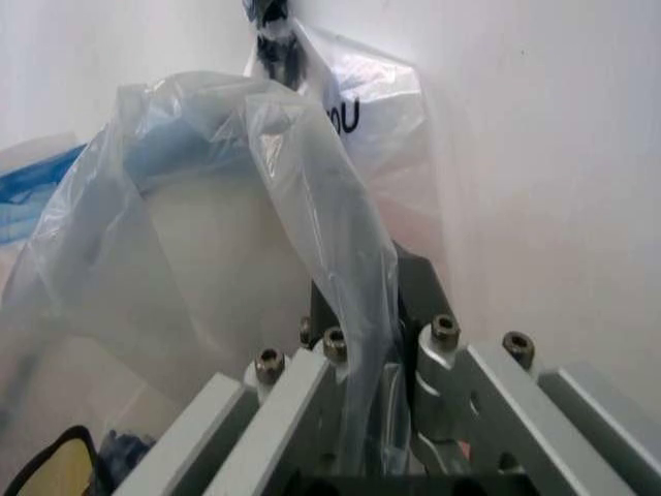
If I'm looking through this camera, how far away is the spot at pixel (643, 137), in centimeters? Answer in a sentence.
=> Measured from the camera, the spot at pixel (643, 137) is 30.5 centimetres away.
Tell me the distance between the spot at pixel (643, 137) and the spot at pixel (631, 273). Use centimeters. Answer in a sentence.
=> The real-world distance between the spot at pixel (643, 137) and the spot at pixel (631, 273) is approximately 9.9 centimetres.
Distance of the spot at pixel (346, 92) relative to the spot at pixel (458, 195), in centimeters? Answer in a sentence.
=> The 3D distance between the spot at pixel (458, 195) and the spot at pixel (346, 92) comes to 14.7 centimetres.
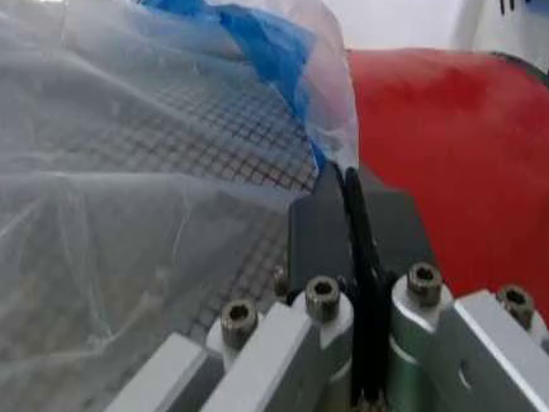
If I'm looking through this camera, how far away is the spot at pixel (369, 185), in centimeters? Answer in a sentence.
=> Measured from the camera, the spot at pixel (369, 185) is 12.4 centimetres away.
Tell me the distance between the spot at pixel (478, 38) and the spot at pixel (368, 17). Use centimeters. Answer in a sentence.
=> The real-world distance between the spot at pixel (478, 38) and the spot at pixel (368, 17) is approximately 16.1 centimetres.
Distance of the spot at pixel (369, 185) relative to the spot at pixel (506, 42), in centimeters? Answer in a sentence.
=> The 3D distance between the spot at pixel (506, 42) and the spot at pixel (369, 185) comes to 32.7 centimetres.
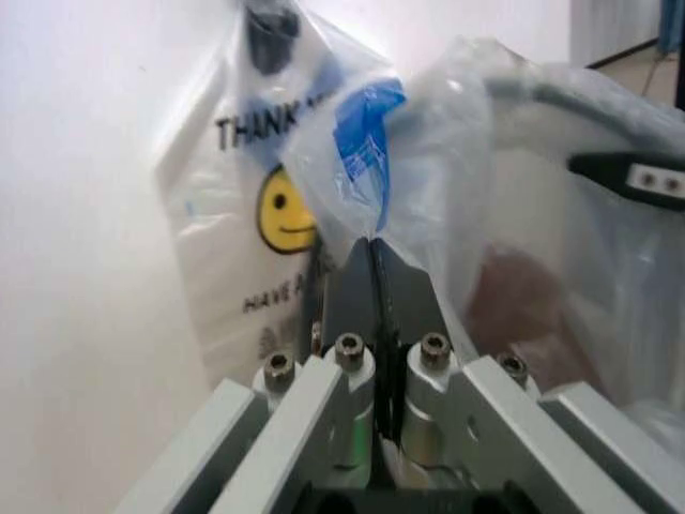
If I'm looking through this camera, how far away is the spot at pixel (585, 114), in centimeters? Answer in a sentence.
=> Measured from the camera, the spot at pixel (585, 114) is 20.4 centimetres away.
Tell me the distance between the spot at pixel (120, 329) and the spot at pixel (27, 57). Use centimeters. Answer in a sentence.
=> The real-world distance between the spot at pixel (120, 329) and the spot at pixel (27, 57) is approximately 20.9 centimetres.
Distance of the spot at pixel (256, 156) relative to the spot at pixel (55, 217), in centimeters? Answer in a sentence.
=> The 3D distance between the spot at pixel (55, 217) and the spot at pixel (256, 156) comes to 20.1 centimetres.
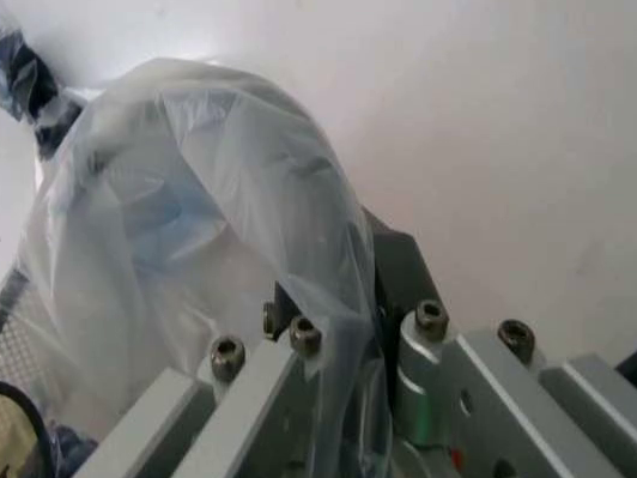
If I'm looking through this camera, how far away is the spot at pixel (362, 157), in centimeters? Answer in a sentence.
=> Measured from the camera, the spot at pixel (362, 157) is 37.4 centimetres away.
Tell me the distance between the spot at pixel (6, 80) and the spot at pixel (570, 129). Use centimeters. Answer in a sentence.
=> The real-world distance between the spot at pixel (6, 80) and the spot at pixel (570, 129) is approximately 52.0 centimetres.
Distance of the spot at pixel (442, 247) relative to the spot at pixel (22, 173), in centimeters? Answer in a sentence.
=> The 3D distance between the spot at pixel (22, 173) and the spot at pixel (442, 247) comes to 42.6 centimetres.
